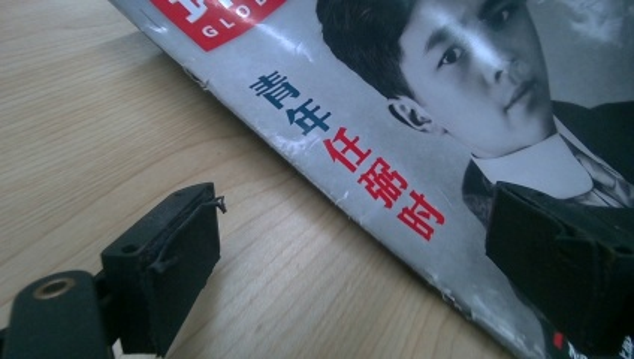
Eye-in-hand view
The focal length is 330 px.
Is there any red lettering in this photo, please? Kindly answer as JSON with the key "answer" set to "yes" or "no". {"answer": "yes"}
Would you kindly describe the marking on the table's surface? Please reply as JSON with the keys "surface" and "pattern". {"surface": "table", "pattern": "light wood grain"}
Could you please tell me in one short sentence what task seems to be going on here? The gripper seems to be reaching toward a magazine on a table, perhaps to pick it up.
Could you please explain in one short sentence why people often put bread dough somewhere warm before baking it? Warmth helps the yeast work faster so the dough rises.
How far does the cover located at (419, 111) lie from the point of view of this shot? Approx. 6.4 inches.
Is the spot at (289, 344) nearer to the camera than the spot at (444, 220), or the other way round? The spot at (289, 344).
